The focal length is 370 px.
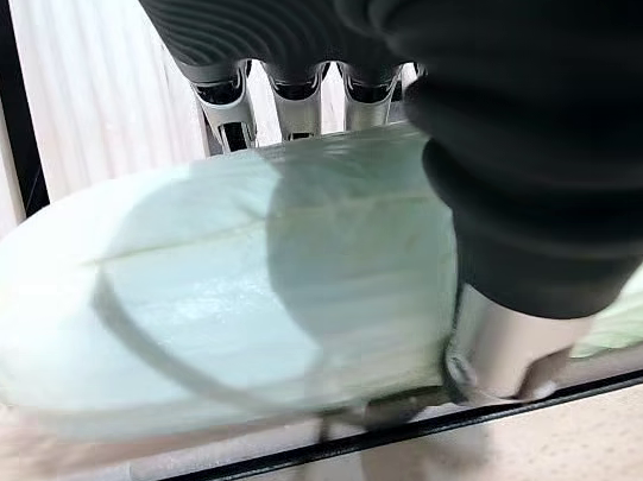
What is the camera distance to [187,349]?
7.5 cm

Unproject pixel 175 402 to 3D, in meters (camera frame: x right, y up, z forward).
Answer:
(-0.030, -0.033, 0.076)

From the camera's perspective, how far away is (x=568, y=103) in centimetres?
4.1

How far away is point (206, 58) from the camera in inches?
3.67

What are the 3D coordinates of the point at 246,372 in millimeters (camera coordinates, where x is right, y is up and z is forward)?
(-15, -27, 76)

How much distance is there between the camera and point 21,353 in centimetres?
7.5

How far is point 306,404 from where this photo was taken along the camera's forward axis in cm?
7.7

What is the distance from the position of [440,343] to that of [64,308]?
77 mm

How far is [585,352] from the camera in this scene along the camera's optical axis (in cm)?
8.9

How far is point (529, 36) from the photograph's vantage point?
0.132ft

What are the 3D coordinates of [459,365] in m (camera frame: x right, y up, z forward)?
(0.028, -0.025, 0.074)

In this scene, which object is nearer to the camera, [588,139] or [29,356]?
[588,139]

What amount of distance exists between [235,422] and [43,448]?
49 mm

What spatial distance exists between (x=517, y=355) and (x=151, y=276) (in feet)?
0.23

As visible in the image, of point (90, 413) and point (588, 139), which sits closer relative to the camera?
point (588, 139)

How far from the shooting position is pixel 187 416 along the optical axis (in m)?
0.08

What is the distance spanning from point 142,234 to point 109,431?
0.148ft

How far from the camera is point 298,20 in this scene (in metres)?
0.07

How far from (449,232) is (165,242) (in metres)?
0.06

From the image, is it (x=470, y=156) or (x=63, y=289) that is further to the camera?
(x=63, y=289)
